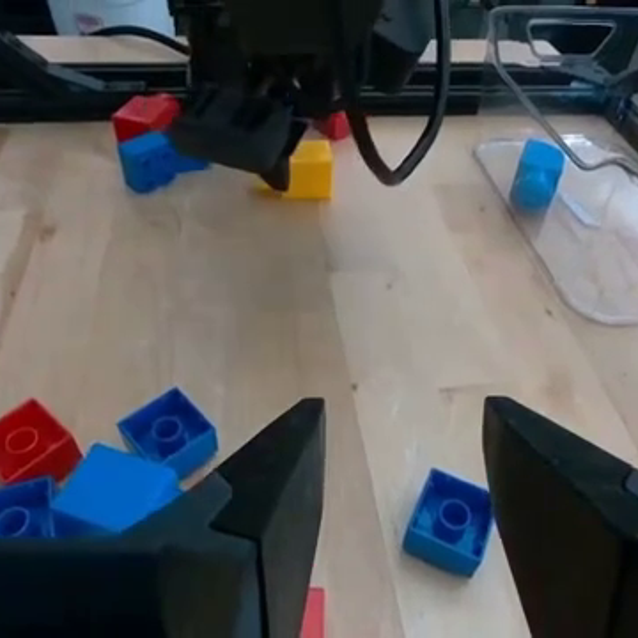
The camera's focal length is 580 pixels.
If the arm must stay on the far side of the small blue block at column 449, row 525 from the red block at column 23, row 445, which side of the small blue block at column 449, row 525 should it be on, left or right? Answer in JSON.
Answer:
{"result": "right"}
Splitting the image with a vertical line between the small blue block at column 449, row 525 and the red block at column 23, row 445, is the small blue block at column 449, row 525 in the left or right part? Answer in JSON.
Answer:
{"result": "right"}
